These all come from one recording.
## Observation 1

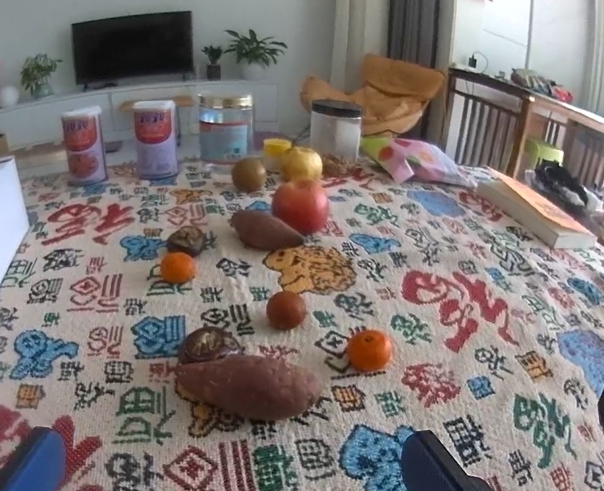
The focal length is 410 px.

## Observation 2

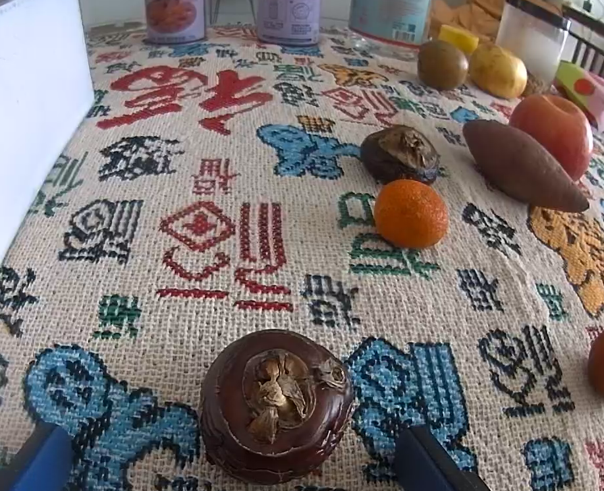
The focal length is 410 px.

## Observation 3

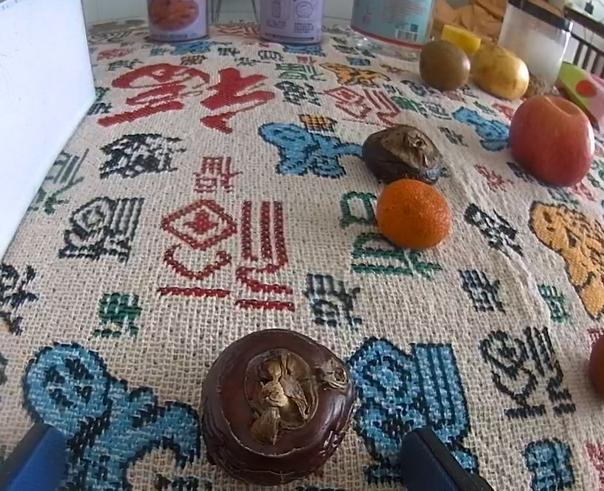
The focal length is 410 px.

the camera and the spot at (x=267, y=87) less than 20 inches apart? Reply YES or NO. YES.
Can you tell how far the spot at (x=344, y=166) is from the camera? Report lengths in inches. Looks like 8 inches.
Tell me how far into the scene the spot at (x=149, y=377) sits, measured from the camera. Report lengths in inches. The depth is 4 inches.
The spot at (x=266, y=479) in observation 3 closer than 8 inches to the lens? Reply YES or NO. YES.
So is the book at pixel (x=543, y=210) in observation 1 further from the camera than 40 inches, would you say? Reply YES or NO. NO.
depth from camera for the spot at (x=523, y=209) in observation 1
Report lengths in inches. Estimated at 24 inches.
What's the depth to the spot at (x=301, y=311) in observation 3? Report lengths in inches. 6 inches.
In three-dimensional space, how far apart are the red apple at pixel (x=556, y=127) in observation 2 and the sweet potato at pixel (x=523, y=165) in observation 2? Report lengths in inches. They're about 2 inches apart.
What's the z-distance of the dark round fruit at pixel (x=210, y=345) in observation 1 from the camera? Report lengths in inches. 10 inches or so.
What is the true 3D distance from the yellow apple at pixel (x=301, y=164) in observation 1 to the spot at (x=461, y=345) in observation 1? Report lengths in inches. Just about 14 inches.
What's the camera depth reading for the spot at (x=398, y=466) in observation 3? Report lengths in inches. 4 inches.
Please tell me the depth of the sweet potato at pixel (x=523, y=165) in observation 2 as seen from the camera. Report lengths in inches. 8 inches, roughly.
